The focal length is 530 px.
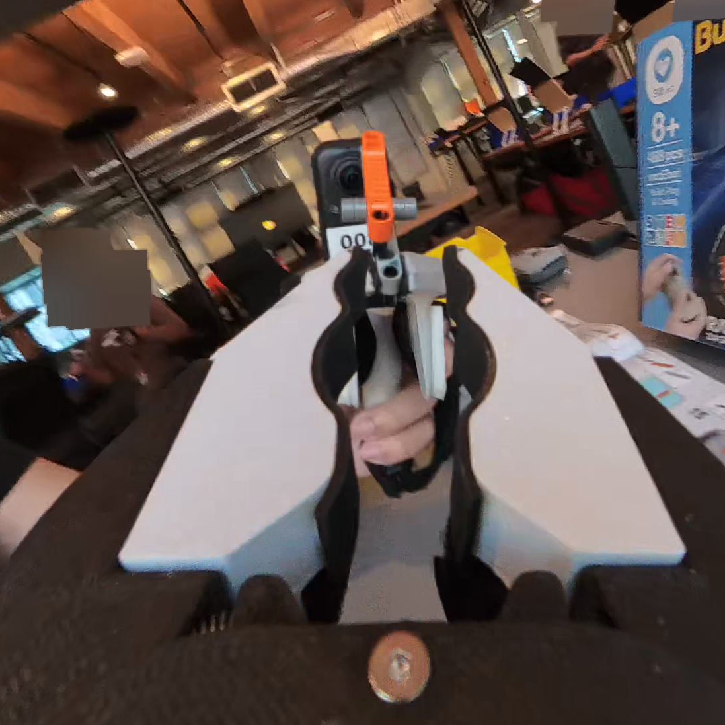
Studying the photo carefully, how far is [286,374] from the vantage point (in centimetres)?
9.3

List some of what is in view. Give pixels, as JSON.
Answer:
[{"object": "grey cross pin", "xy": [402, 207]}]

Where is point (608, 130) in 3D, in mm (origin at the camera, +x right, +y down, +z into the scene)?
(363, -340, 705)

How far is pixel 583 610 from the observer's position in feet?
0.214

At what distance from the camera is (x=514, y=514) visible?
69 mm

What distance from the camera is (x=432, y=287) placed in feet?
0.630

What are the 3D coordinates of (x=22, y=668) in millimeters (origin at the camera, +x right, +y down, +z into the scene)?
(-33, 30, 62)

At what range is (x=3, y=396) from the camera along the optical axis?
7.482ft

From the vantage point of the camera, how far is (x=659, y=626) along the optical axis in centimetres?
5.8

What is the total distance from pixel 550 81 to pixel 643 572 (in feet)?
12.636

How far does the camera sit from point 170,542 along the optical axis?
0.071 metres

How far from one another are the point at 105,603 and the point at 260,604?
0.057ft

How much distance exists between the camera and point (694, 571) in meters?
0.062
